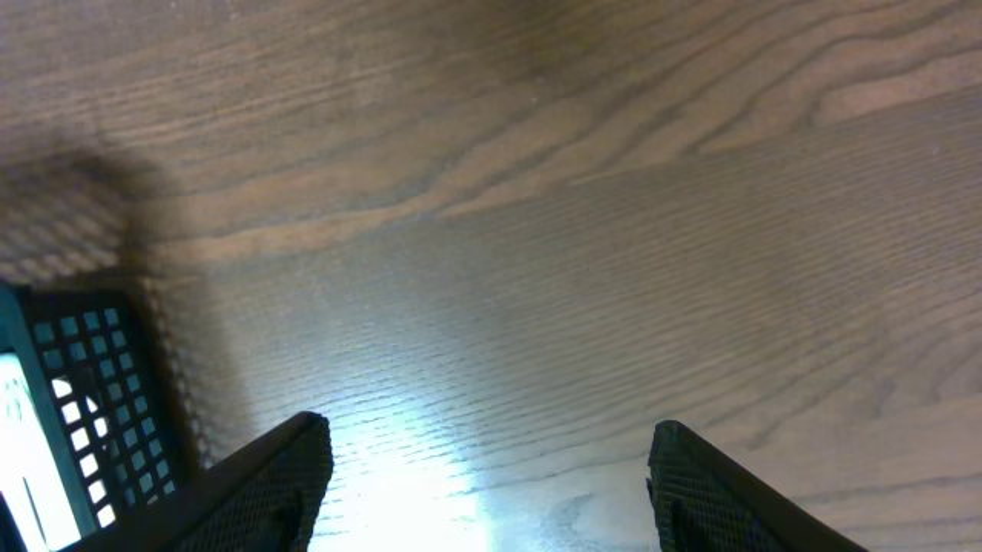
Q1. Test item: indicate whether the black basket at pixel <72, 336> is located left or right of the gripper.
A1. left

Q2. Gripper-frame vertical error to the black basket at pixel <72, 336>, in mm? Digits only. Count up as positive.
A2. -49

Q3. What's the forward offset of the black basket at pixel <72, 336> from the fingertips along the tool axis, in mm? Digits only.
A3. 120

